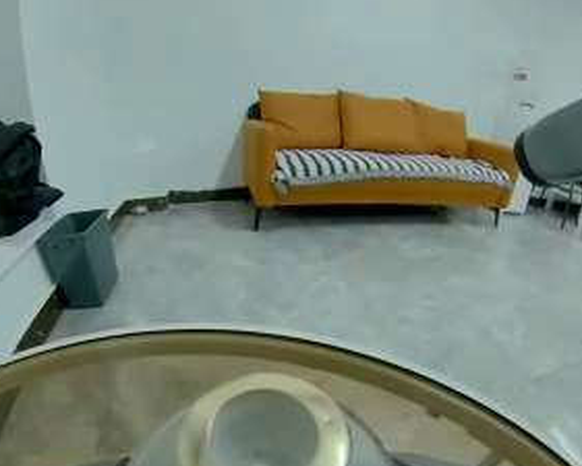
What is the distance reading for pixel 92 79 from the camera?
4.657 ft

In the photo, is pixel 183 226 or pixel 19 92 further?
pixel 183 226

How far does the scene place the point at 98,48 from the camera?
1494 millimetres

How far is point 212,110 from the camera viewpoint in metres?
1.995

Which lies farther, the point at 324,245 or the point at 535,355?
the point at 324,245

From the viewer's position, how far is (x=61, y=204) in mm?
1031

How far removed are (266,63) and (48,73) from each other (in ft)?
4.313

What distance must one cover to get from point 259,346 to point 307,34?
7.186 ft

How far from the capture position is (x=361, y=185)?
5.566 ft

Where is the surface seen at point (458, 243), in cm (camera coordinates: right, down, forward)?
(97.8, 3.0, 175.8)

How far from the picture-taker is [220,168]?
215.6 cm

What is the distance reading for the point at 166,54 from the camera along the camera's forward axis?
5.886 ft

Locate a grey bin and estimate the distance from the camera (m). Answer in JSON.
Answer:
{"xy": [81, 259], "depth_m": 0.921}

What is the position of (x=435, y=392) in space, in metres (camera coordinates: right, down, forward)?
(0.112, 0.114, 0.205)

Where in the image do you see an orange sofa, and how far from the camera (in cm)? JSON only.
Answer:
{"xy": [380, 146], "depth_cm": 200.7}

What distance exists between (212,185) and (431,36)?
190.3 cm

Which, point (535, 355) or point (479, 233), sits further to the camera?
point (479, 233)

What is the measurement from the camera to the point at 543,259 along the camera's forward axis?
167.9 centimetres

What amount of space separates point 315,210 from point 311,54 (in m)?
1.013
